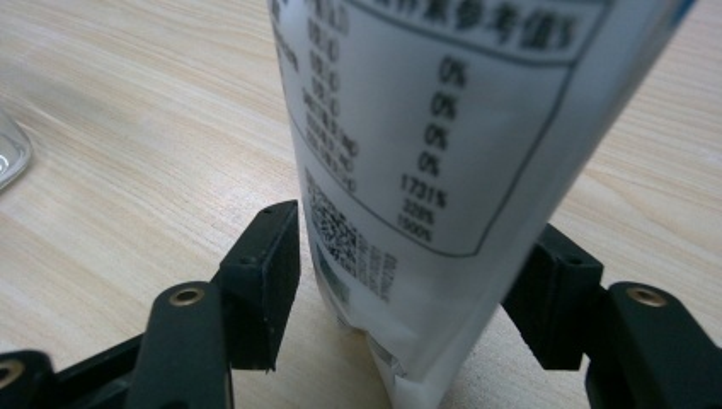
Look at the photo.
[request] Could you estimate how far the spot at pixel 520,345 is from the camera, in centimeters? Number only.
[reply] 12.6
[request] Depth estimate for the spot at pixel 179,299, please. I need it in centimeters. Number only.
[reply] 6.4
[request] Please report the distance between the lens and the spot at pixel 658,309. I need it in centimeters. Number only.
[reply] 6.1
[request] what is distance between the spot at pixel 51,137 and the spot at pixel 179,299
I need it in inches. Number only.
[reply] 6.4
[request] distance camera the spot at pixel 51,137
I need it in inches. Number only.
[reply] 6.8
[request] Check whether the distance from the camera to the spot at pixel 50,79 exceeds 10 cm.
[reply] yep
